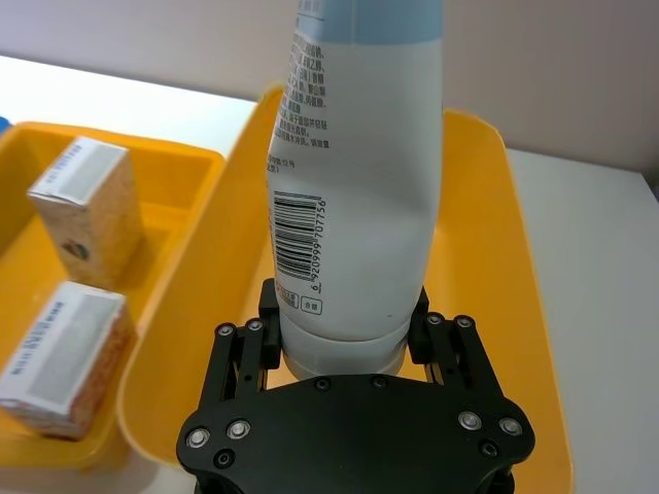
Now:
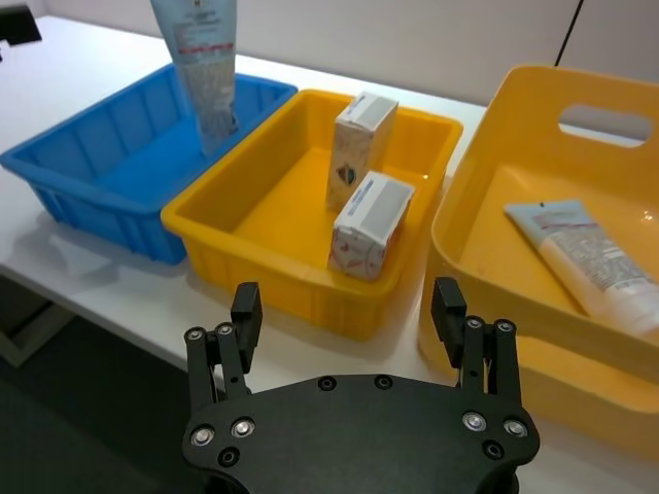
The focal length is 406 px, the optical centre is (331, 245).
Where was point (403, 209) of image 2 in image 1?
[103, 338]
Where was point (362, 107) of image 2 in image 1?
[73, 167]
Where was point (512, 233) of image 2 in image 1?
hidden
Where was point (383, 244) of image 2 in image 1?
[65, 409]
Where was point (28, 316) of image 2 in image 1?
out of view
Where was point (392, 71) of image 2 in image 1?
[167, 69]
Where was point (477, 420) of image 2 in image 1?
on the gripper
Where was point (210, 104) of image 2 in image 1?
out of view
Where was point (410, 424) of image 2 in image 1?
on the gripper
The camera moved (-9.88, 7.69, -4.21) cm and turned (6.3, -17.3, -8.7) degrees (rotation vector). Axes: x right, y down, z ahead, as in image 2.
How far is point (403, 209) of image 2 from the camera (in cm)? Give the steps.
In image 1: (103, 338)
Lens distortion: small
Corrected for the turn = (103, 338) rotated by (-6.3, 17.3, 8.7) degrees = (228, 349)
Parallax in x = 228 - 403 = -175 px
Pixels from centre = 228 - 331 = -103 px
Depth = (focal length * move right - pixels from centre * move ahead) / parallax = (406 * (-9.88) - (-103) * (-4.21)) / (-175) = (-4011.28 - 433.63) / (-175) = -4444.91 / (-175) = 25.4 cm
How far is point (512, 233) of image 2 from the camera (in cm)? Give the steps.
In image 1: hidden, so can't triangulate
Estimated depth ≈ 37.9 cm
